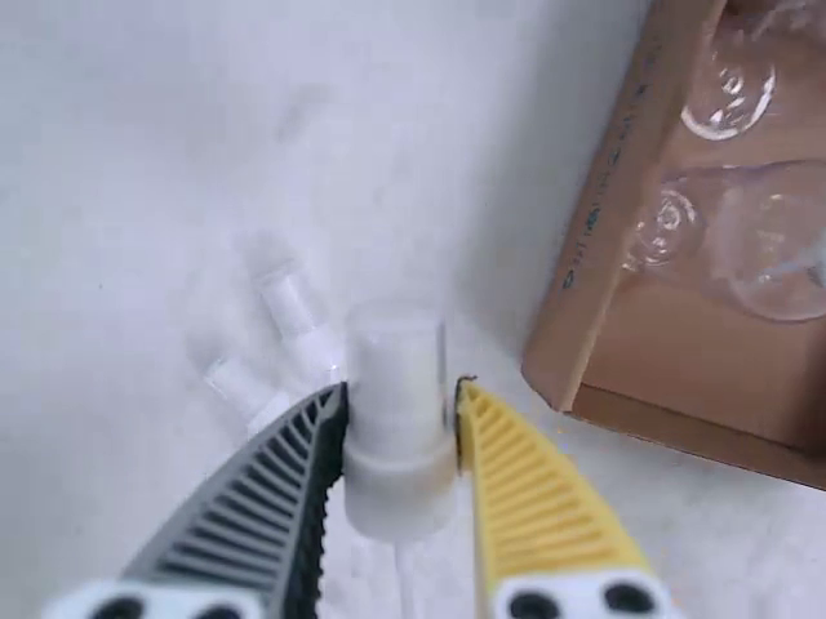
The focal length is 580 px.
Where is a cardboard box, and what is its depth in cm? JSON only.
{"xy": [640, 357], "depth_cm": 23.1}
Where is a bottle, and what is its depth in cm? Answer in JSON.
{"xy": [736, 235], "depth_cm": 22.3}
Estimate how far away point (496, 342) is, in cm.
22.8
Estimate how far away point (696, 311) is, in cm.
22.9
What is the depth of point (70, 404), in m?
0.229
